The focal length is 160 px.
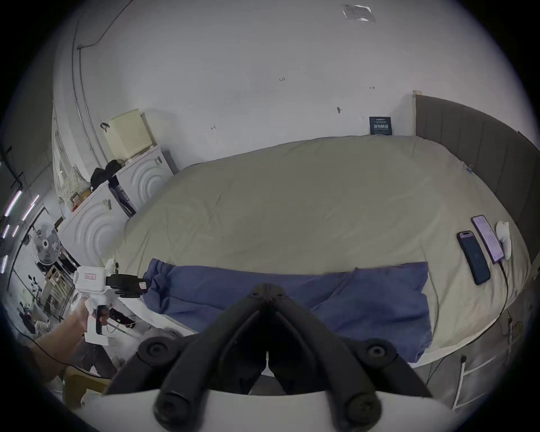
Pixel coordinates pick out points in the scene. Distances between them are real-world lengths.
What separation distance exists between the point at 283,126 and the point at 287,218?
35.83 inches

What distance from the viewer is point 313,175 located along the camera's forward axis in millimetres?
574

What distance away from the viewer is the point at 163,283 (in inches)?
13.07

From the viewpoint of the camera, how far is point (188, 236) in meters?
0.485

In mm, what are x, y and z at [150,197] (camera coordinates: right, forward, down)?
(-1045, 1133, -166)

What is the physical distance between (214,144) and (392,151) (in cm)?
130.3

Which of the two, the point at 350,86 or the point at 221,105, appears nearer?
the point at 350,86

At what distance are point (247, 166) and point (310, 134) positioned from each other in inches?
22.21

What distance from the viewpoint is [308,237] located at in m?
0.361

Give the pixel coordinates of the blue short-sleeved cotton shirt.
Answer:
(292, 296)

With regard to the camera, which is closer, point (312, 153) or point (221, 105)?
point (312, 153)

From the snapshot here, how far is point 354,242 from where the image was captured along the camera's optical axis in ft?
1.028

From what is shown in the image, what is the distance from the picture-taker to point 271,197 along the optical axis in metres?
0.527

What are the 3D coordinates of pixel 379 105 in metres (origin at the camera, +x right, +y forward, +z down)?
(0.760, 0.757, -0.771)

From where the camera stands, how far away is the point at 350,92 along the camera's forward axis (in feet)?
2.532

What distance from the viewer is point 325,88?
80.0 cm

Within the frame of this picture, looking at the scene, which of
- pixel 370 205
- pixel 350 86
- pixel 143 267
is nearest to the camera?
pixel 370 205

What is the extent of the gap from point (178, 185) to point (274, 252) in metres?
0.938
